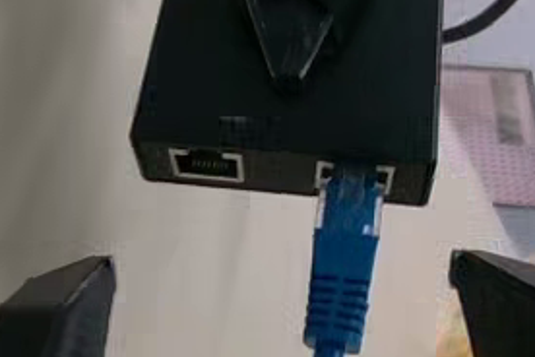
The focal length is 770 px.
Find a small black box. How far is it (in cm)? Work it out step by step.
Location: (212, 127)
Edge pixels: (146, 74), (437, 86)
Apparent span = √((437 − 146)² + (86 − 74)²) = 291 px
Physical span ≈ 5.3 cm
Depth = focal length × physical span / apparent span = 770 × 5.3 / 291 = 14.0 cm
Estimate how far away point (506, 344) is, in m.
0.09
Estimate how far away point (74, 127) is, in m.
0.25
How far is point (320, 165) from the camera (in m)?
0.14
